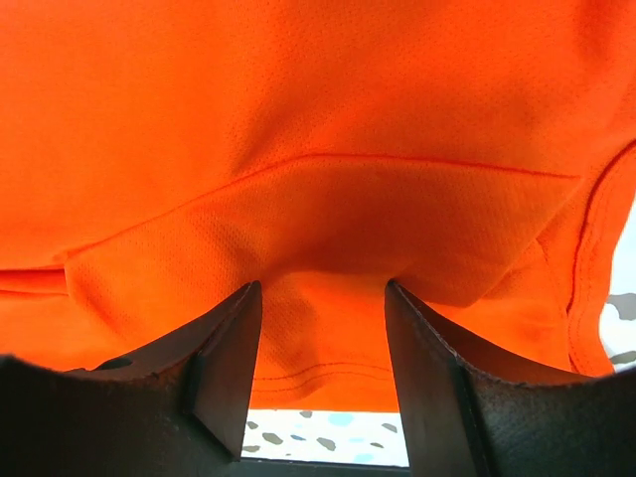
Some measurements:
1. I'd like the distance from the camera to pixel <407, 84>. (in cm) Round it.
11 cm.
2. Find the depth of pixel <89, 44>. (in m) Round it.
0.11 m.
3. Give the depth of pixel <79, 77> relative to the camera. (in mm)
119 mm.
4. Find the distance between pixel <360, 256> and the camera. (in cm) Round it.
14 cm.
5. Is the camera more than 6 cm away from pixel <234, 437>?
Yes.
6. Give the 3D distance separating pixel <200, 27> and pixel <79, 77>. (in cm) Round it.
4 cm.
